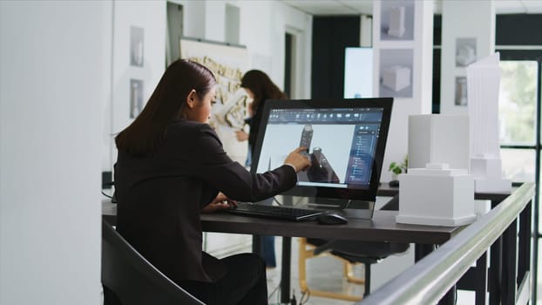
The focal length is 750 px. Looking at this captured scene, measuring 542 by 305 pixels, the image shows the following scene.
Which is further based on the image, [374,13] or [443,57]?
[443,57]

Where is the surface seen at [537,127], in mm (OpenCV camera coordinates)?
(2888, -269, 8148)

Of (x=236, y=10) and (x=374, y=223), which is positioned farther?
(x=236, y=10)

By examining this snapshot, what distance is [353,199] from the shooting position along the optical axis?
216cm

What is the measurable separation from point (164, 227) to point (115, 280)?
0.72ft

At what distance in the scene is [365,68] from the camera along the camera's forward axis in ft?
30.7

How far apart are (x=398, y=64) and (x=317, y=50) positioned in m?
5.16

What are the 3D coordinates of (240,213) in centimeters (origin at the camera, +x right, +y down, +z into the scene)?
(-8, 17, 210)

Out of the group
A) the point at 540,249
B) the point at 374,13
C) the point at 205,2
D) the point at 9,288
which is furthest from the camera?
the point at 540,249

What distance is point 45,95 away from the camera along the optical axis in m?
0.82

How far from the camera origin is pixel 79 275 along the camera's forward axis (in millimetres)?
868

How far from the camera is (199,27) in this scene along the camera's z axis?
6656 mm

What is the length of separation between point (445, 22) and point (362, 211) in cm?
645

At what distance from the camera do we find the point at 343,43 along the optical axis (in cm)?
966

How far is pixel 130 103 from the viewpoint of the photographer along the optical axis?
214 inches

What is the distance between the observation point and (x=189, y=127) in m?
1.87

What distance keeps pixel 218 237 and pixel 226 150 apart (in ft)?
3.30

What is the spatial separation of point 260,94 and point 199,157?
10.1 feet

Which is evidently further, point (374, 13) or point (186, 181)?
point (374, 13)

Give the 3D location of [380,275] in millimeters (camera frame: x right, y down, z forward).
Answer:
(656, 739, 4504)

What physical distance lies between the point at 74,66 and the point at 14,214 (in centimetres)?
18

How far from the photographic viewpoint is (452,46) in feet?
26.6

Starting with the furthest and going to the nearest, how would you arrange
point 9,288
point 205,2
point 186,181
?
point 205,2
point 186,181
point 9,288
